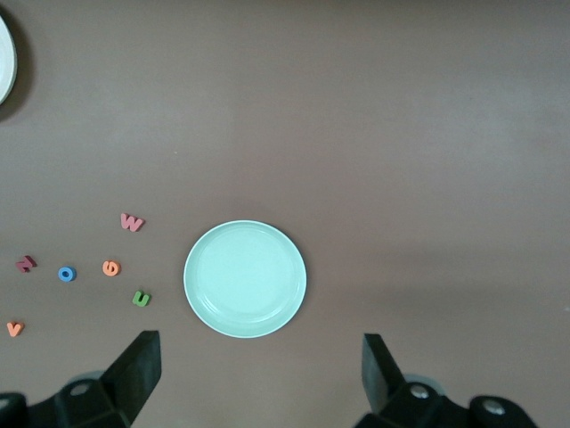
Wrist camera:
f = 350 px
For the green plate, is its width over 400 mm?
Nope
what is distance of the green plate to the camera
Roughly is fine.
Approximately 578 mm
